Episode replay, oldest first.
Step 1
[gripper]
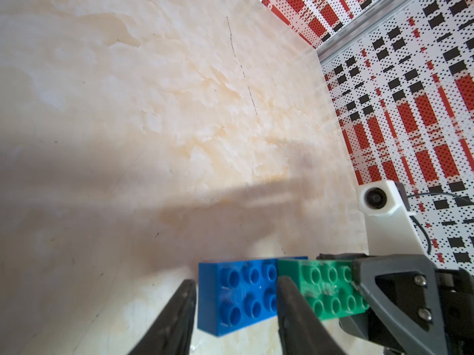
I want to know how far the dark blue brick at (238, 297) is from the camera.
0.109 m.
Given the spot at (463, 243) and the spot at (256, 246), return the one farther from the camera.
The spot at (463, 243).
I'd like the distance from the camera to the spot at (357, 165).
0.562 m.
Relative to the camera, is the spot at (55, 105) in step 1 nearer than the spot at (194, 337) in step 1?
Yes.
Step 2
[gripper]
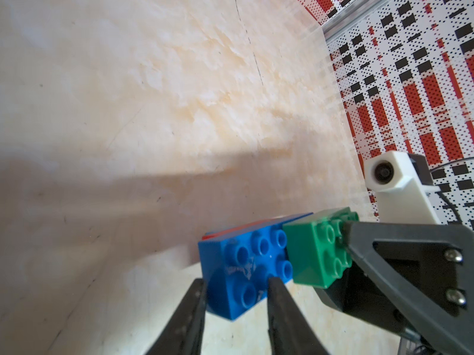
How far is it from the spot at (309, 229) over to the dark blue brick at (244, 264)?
0.042 m.
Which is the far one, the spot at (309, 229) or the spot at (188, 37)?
The spot at (188, 37).
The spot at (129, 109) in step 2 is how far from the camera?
0.133 m.
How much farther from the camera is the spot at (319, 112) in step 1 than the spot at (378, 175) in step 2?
0.248 m.
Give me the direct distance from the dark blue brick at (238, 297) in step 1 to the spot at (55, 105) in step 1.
0.156 m.
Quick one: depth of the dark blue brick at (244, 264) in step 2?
0.093 m.
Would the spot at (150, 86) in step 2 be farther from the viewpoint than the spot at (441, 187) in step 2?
No.
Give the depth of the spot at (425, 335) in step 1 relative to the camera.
0.135 m.
